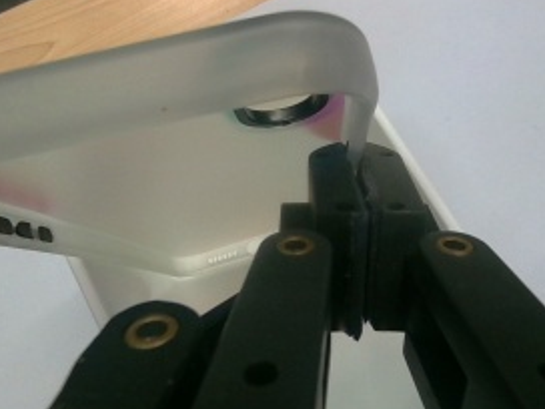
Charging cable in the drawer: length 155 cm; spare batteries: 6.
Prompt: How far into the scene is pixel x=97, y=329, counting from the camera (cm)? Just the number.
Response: 21

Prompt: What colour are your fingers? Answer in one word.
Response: Black

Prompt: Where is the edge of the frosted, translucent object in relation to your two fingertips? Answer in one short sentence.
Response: Its edge is between your two fingertips.

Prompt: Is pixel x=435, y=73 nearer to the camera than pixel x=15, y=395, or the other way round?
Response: pixel x=15, y=395

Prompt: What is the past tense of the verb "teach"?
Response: Taught

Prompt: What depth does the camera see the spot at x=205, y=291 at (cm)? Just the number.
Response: 21

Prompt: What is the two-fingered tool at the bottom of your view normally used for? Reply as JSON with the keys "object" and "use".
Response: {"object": "gripper", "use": "grasping and holding things"}

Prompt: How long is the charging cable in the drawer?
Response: 155 cm

